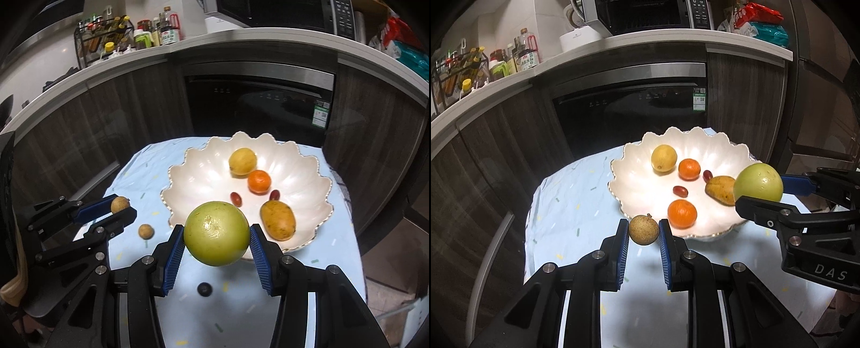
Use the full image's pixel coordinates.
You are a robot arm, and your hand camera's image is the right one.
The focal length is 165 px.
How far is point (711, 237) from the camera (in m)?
0.17
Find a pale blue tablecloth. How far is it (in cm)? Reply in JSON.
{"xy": [570, 197], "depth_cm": 33.7}
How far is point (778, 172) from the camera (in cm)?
52.1
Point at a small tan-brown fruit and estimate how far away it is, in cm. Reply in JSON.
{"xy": [643, 229], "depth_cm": 10.7}
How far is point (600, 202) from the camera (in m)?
0.32
